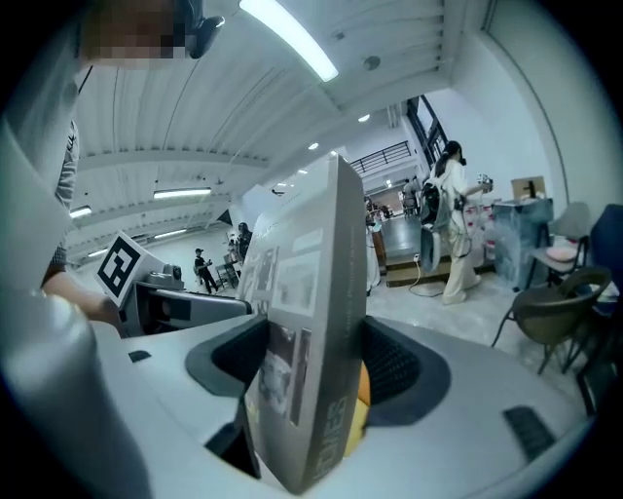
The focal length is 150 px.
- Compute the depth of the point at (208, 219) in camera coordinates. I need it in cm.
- I'd say 417.7 centimetres.
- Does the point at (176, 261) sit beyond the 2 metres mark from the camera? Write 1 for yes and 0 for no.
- 1
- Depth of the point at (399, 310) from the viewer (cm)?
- Estimated at 130.8 centimetres.
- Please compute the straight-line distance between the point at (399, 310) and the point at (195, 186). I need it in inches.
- 172.6 inches or so.
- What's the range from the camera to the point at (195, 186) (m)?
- The camera is 2.727 metres from the point at (195, 186).
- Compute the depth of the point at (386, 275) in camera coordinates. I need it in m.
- I'd say 1.944 metres.
